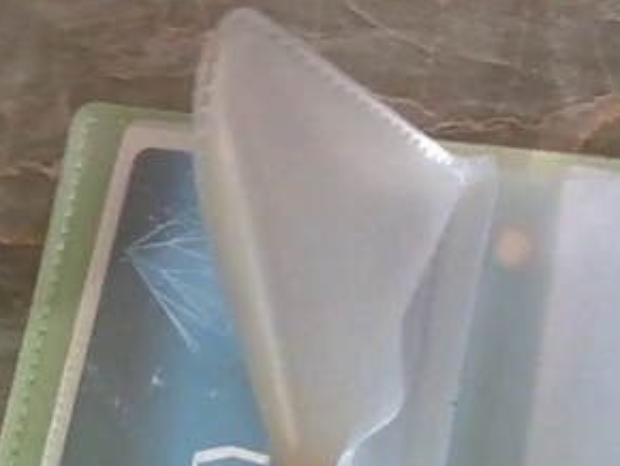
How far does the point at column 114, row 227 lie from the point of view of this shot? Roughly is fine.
15cm.

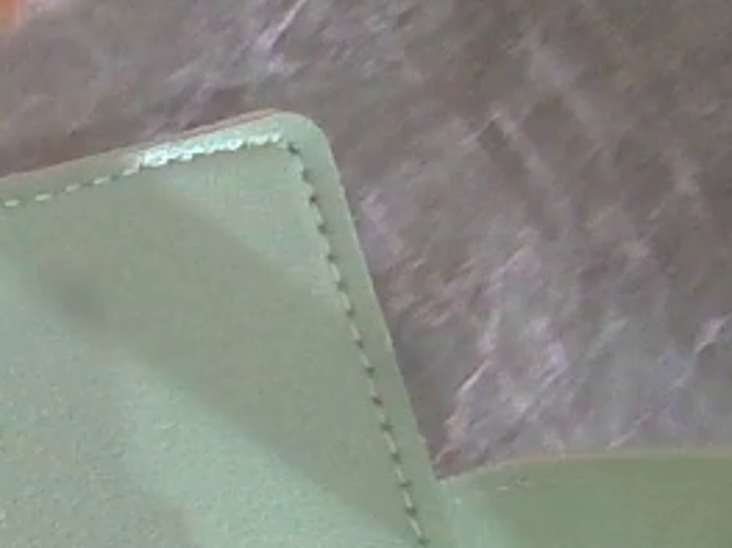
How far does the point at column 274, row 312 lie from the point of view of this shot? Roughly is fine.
11cm.

